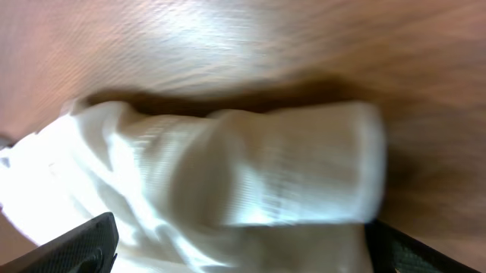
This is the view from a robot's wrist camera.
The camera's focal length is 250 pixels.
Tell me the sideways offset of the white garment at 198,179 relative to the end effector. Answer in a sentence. The arm's lateral step to align the jaws with the white garment at 198,179 is 0.6in left.
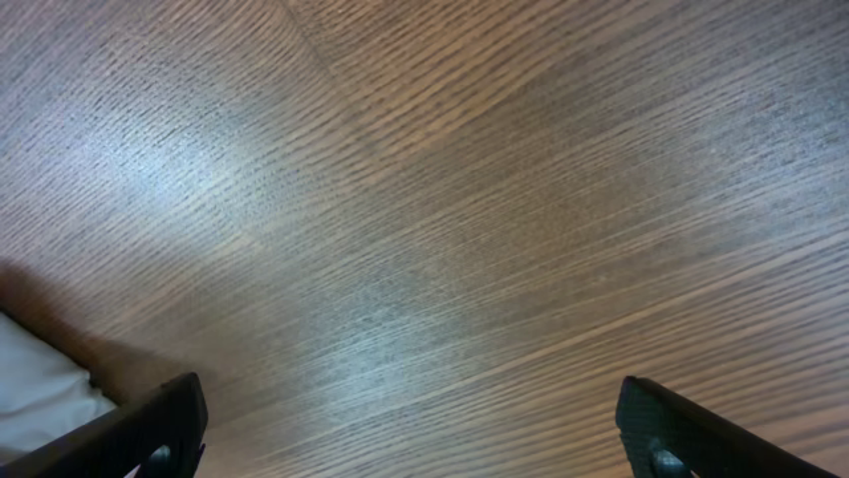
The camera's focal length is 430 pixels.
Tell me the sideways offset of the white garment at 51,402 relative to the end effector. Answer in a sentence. The arm's lateral step to align the jaws with the white garment at 51,402 is 8.5in left.
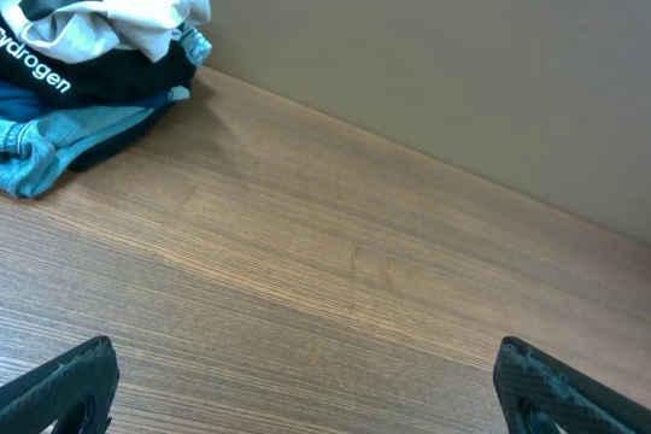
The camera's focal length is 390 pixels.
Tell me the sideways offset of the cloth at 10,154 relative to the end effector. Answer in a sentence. The arm's lateral step to align the jaws with the cloth at 10,154 is 8.5in left.
